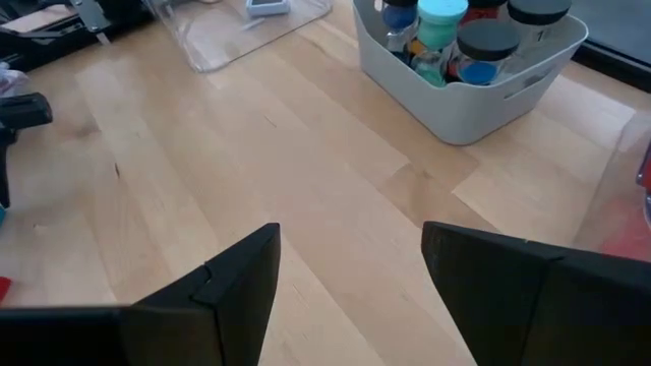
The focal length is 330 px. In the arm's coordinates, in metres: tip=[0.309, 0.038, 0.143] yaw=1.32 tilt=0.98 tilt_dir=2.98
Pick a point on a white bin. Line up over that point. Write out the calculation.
White bin: pixel (462, 111)
Where the gripper would land: (369, 334)
Offset right in the image: about 0.093 m
Offset up in the image: about 0.167 m
Image right, in the arm's axes = (cos(yaw), sin(yaw)) = (cos(1.32), sin(1.32)) = (0.248, 0.969)
Image up, in the arm's axes = (-sin(yaw), cos(yaw)) = (-0.969, 0.248)
Move = offset right * image right + offset up * image up = 0.093 * (0.248, 0.969) + 0.167 * (-0.969, 0.248) = (-0.139, 0.132) m
New position = tip + move = (0.309, 0.038) + (-0.139, 0.132) = (0.170, 0.170) m
Distance to move = sqrt((-0.139)^2 + 0.132^2) = 0.192 m
Lined up to begin with (within 0.02 m)? 0.192 >= 0.02, so no
